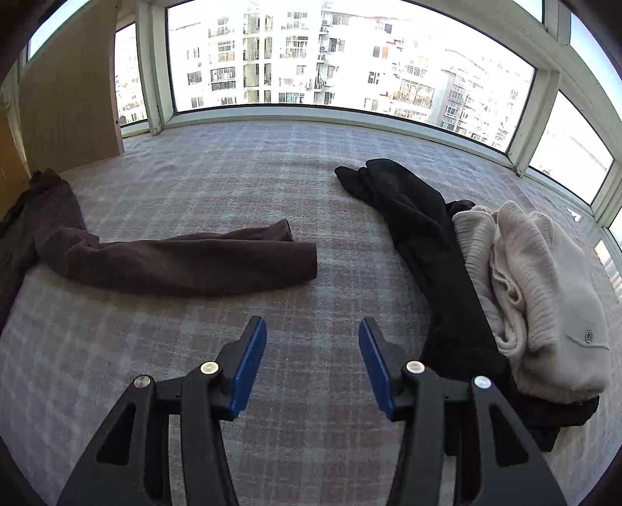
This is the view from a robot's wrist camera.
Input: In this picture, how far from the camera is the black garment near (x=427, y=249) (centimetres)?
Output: 17.1 centimetres
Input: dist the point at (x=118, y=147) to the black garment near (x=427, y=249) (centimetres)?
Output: 55.7 centimetres
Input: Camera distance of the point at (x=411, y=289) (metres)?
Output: 0.189 metres
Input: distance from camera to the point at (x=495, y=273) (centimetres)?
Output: 14.3 centimetres
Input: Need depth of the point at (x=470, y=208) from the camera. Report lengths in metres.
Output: 0.217 metres
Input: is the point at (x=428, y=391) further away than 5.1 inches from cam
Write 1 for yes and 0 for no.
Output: 0
